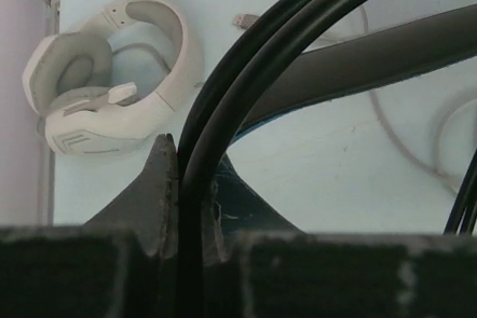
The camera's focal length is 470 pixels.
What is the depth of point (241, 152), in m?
0.47
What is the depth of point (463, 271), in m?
0.03
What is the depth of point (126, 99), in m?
0.47
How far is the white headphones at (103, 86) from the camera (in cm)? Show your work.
True size: about 18.2 cm
Opposite edges: (44, 117), (195, 39)
Size in pixels = sqrt((195 - 44)^2 + (117 - 39)^2) = 170 px
Depth = focal length * true size / size in pixels = 470 * 18.2 / 170 = 50.3 cm
